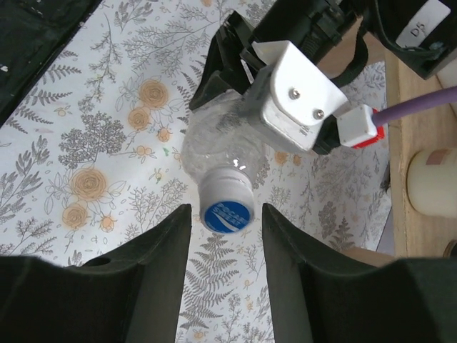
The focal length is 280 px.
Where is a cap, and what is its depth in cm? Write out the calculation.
Location: (226, 193)
Edges: (226, 167), (226, 233)
Size in the image = 233 − 167 = 66 px
Actual size ≈ 3.7 cm
Distance = focal length × actual size ÷ size in the image = 280 × 3.7 ÷ 66 = 15.7 cm
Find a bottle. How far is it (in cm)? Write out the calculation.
Location: (223, 153)
Edges: (190, 176), (264, 151)
Size in the image = √((264 − 190)² + (176 − 151)²) = 78 px
Actual size ≈ 5.2 cm
Distance = focal length × actual size ÷ size in the image = 280 × 5.2 ÷ 78 = 18.7 cm
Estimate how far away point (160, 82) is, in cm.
39.1
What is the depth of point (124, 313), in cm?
5.9
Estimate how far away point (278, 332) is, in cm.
9.7
